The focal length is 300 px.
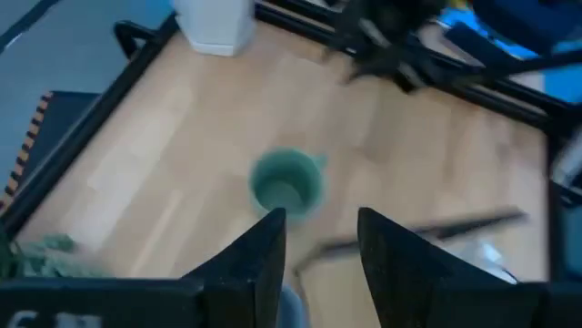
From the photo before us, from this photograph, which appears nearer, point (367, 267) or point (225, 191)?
point (367, 267)

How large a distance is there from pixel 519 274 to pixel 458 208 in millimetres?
129

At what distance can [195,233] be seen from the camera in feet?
1.364

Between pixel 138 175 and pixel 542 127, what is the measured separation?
0.738 meters

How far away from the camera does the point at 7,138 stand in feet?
4.300

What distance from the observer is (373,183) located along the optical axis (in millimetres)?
483

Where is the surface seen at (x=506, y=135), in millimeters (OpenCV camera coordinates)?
(418, -62, 571)

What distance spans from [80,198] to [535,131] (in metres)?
0.814

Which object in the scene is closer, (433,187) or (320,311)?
(320,311)

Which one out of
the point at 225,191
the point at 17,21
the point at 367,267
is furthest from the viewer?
the point at 17,21

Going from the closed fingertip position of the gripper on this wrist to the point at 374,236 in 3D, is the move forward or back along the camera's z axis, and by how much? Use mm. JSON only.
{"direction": "back", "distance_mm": 22}

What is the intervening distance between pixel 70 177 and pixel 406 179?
51.9 cm

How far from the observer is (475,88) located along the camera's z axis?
57.6 cm

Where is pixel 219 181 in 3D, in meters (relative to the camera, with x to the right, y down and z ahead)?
(-0.114, 0.023, 0.455)

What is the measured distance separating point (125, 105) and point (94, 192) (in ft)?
0.510

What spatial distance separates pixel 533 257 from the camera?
0.465 meters

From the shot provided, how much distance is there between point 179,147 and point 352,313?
34.8 centimetres

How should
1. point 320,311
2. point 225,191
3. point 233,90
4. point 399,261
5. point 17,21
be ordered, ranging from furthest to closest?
point 17,21, point 233,90, point 225,191, point 320,311, point 399,261

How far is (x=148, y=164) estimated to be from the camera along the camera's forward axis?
0.449 metres

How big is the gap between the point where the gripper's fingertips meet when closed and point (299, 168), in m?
0.292

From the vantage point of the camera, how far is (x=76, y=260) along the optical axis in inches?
14.65

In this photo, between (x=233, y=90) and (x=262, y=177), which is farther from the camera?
(x=233, y=90)

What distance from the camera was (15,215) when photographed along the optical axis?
0.380 metres

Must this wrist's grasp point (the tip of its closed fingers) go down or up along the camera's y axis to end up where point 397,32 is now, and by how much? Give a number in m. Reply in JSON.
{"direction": "up", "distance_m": 0.181}

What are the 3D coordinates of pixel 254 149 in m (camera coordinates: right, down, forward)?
(-0.065, -0.028, 0.487)

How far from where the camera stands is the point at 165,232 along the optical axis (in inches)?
16.15

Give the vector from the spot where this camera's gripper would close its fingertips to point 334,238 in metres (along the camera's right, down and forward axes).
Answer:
(0.051, 0.088, 0.333)
